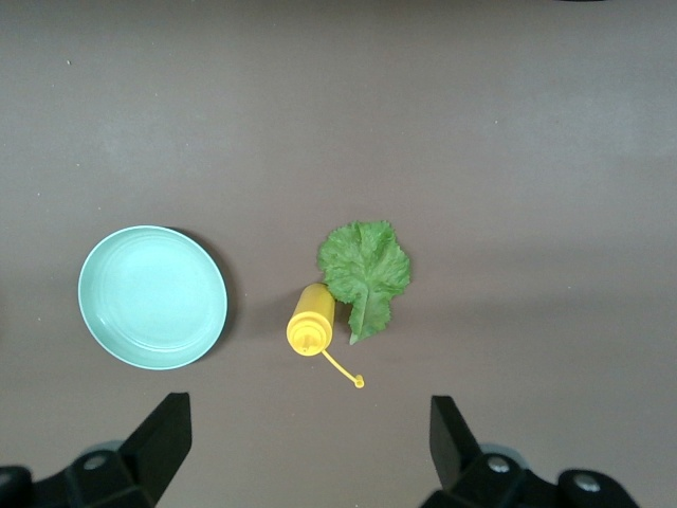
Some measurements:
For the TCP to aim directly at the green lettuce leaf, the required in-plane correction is 4 centimetres to the right and 1 centimetre up.
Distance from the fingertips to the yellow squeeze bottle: 25 centimetres.
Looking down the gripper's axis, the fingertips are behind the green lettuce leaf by 38 centimetres.
